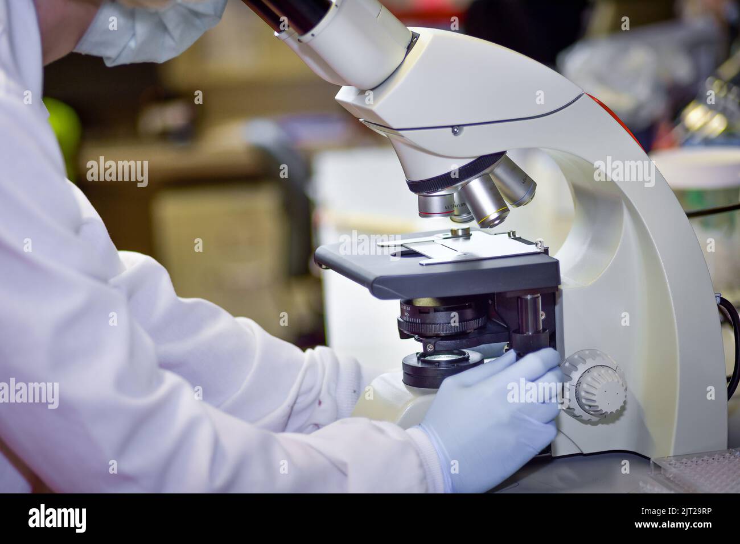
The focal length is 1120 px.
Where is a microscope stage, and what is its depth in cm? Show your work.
Location: (443, 264)
Edges: (313, 260), (558, 266)
Span in the image = sqrt((558 - 313)^2 + (266 - 260)^2) = 245 px
Physical span: about 19.5 cm
Depth = focal length * physical span / span in the image = 1120 * 19.5 / 245 = 89.1 cm
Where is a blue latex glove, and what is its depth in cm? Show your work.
Location: (492, 420)
Edges: (444, 486), (554, 350)
Span in the image = sqrt((554 - 444)^2 + (486 - 350)^2) = 175 px
Physical span: about 13.6 cm
Depth = focal length * physical span / span in the image = 1120 * 13.6 / 175 = 87.0 cm
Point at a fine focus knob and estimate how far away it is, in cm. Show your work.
Location: (593, 386)
Edges: (582, 350), (603, 418)
Span in the image = sqrt((603 - 582)^2 + (418 - 350)^2) = 71 px
Physical span: about 5.6 cm
Depth = focal length * physical span / span in the image = 1120 * 5.6 / 71 = 88.3 cm
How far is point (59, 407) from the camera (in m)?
0.762
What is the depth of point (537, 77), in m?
0.871
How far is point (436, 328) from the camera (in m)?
0.898
